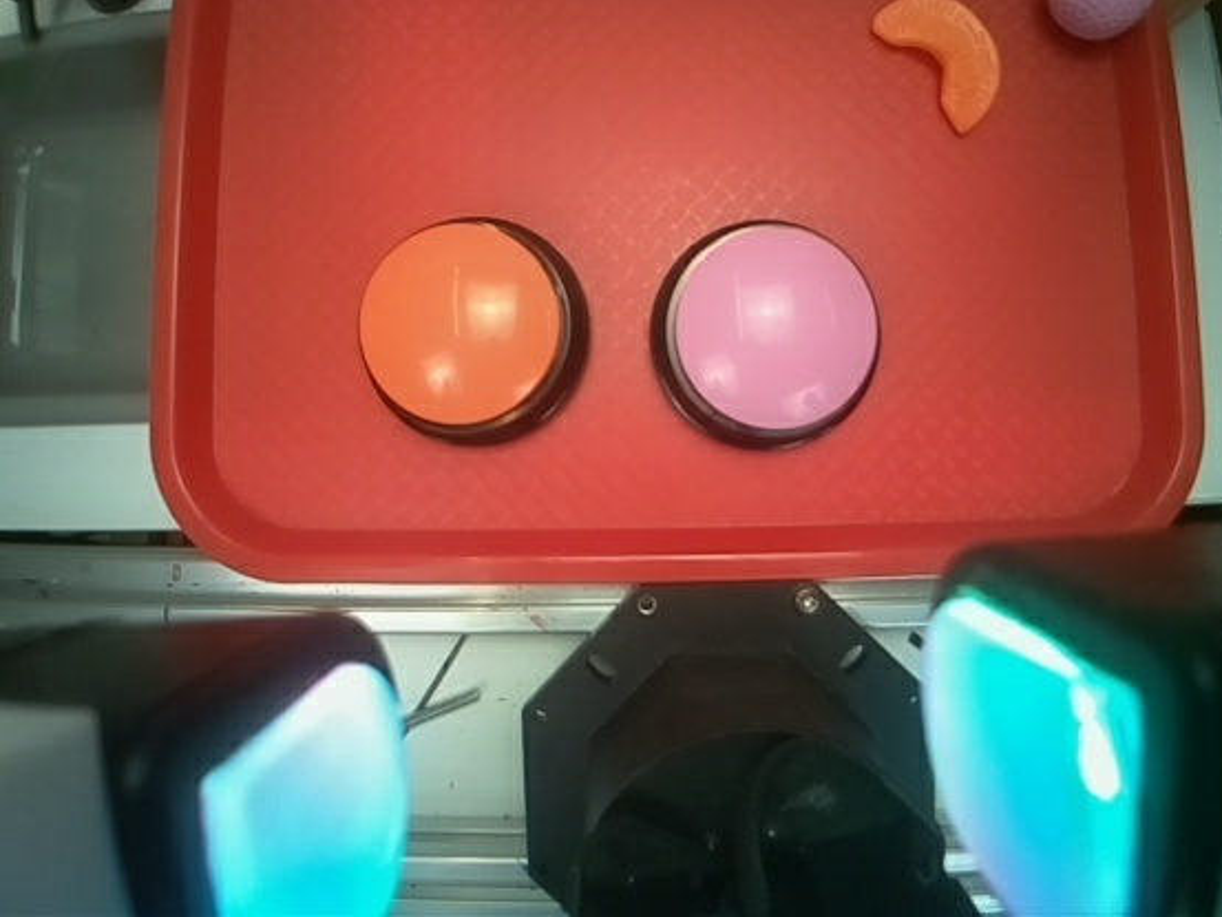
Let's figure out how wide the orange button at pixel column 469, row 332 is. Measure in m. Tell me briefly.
Something like 0.081 m.
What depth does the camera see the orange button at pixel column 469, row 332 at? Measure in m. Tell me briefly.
Around 0.260 m.
